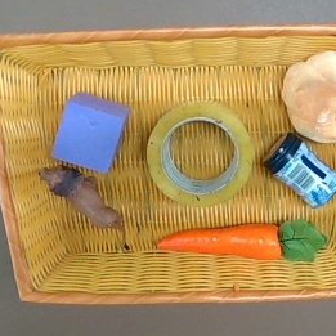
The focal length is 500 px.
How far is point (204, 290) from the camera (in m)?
0.542
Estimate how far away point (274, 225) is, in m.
0.576
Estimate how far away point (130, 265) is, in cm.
57.0
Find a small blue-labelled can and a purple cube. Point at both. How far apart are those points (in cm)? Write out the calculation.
Small blue-labelled can: pixel (304, 168), depth: about 52.6 cm
Purple cube: pixel (89, 133), depth: about 50.0 cm
Gap across the image: about 22.2 cm
Depth gap = 52.6 - 50.0 = 2.6 cm
Straight-line distance = sqrt(gap across the image^2 + depth gap^2) = sqrt(22.2^2 + 2.6^2) = 22.4 cm
